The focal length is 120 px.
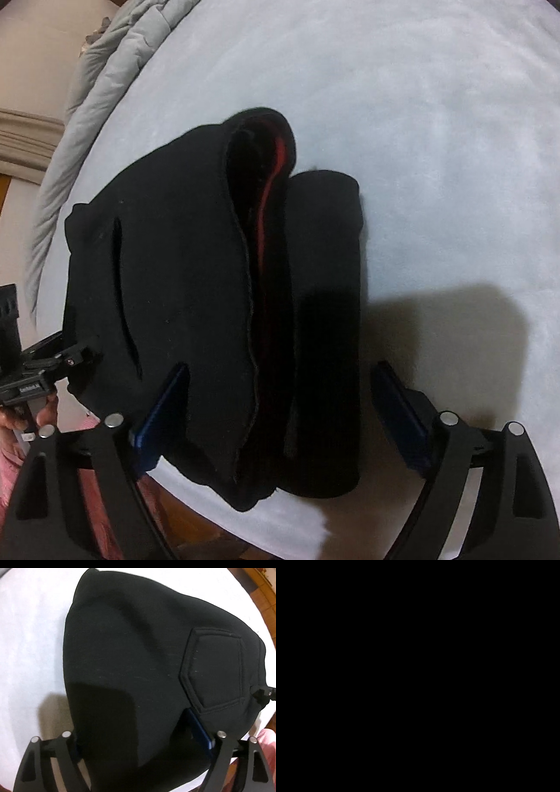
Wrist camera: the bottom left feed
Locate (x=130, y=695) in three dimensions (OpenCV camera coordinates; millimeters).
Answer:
(-6, 13, 100)

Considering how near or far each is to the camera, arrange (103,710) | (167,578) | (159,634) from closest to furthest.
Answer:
(103,710), (159,634), (167,578)

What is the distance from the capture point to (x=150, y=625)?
0.361 feet

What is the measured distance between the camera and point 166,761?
9.7cm

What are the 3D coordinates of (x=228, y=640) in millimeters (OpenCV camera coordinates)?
(128, -56, 136)

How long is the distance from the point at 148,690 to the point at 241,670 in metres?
0.15

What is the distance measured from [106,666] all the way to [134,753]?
0.249 ft

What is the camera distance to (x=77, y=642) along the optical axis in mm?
99

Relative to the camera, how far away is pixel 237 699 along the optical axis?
13.2 cm

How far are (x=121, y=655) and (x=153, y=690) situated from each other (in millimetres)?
40

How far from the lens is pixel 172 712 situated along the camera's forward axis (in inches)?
4.20

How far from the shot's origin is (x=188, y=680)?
11.6cm

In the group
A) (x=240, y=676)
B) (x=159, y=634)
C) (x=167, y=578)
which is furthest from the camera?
(x=167, y=578)

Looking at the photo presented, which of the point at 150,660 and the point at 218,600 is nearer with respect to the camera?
the point at 150,660

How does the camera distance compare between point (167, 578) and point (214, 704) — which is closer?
point (214, 704)

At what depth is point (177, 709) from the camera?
4.27 inches

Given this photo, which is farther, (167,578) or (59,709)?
(167,578)

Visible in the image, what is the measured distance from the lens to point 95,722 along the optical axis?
0.09m

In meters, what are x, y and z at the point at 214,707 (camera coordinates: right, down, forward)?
(0.086, 0.032, 0.120)

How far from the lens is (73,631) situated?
0.10 meters

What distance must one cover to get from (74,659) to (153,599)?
10.1 centimetres

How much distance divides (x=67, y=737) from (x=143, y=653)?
0.306 ft

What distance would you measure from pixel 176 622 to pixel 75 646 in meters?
0.10
